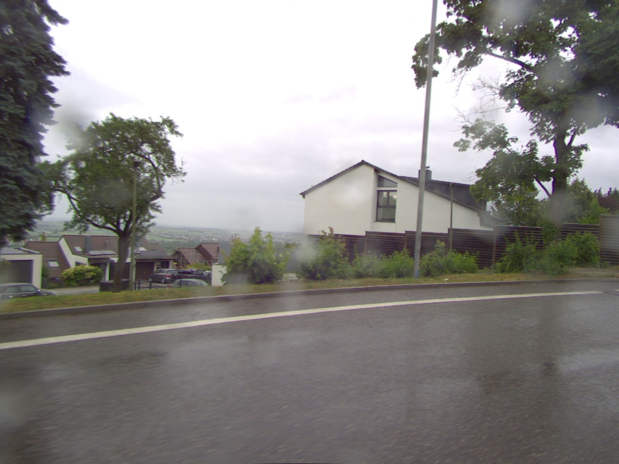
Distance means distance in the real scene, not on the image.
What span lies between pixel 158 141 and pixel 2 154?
15.6ft

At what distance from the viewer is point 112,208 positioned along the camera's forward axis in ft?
49.9

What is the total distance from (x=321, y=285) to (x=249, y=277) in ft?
5.62

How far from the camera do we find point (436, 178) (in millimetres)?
28041

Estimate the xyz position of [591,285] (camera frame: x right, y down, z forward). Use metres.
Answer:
(7.38, 1.35, 10.19)

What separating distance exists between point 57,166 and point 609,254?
2393 centimetres

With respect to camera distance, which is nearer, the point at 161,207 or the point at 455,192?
the point at 161,207

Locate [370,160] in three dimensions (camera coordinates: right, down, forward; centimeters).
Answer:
(417, -472, 2643)

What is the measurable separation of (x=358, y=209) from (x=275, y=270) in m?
18.8

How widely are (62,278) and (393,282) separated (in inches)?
1428

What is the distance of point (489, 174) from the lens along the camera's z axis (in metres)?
15.2

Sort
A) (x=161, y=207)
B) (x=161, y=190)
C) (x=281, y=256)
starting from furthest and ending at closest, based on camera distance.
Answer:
(x=161, y=207), (x=161, y=190), (x=281, y=256)

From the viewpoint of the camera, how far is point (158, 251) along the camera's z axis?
46.6m

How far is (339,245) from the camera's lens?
432 inches

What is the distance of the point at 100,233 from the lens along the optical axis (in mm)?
47413

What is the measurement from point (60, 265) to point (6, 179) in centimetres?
3734

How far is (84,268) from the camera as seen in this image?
37.0 m

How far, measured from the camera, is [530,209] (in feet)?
156

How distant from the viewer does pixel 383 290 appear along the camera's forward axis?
8364 millimetres

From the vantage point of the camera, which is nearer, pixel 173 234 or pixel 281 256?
pixel 281 256

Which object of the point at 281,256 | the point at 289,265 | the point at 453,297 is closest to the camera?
the point at 453,297

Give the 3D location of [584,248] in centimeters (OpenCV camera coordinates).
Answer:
(1146, 66, 1626)

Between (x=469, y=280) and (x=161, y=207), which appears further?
(x=161, y=207)
